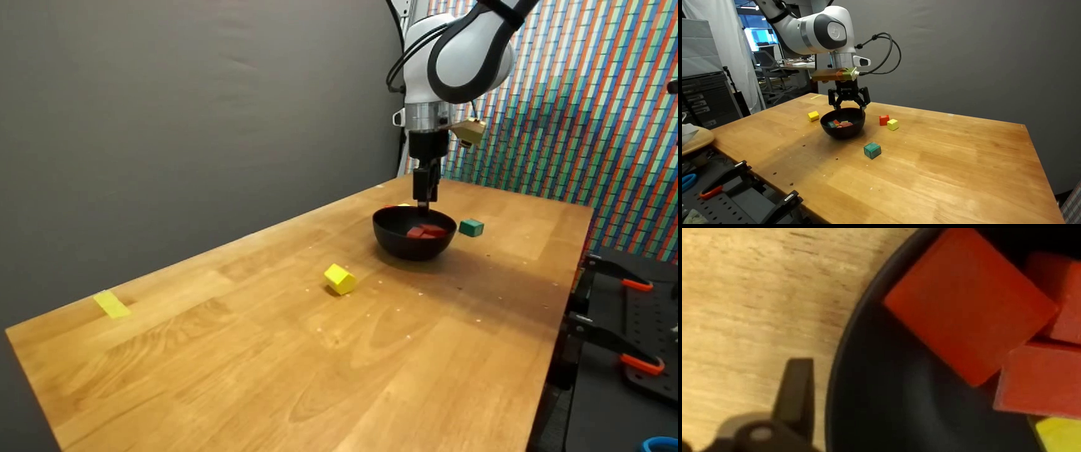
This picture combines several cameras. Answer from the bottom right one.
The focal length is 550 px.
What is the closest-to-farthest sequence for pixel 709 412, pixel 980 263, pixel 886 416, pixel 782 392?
pixel 782 392, pixel 980 263, pixel 886 416, pixel 709 412

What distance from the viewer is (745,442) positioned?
110mm

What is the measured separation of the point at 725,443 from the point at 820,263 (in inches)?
4.90

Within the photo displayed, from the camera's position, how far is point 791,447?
10.9 centimetres

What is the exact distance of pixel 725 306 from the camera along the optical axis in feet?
0.77

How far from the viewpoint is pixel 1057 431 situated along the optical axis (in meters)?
0.22

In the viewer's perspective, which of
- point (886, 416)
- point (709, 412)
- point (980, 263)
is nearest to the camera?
point (980, 263)

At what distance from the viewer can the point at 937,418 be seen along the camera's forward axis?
0.24 meters

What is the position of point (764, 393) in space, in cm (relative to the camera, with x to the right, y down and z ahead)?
(-5.2, 2.4, 24.4)

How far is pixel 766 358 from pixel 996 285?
10.7cm

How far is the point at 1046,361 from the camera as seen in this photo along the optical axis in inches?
7.69

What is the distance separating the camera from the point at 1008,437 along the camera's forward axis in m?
0.24

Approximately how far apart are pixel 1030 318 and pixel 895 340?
0.05 meters

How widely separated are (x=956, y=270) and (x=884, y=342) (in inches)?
1.65

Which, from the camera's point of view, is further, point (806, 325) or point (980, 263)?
point (806, 325)

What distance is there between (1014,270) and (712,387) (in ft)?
0.46

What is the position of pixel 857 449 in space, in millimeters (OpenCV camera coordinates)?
(-9, 40, 200)

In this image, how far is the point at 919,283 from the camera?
0.19 meters

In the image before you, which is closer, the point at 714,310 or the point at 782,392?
the point at 782,392

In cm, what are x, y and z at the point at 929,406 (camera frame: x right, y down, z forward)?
(2.1, 2.9, 24.0)

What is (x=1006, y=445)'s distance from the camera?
0.24 metres

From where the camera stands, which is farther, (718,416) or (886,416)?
(718,416)
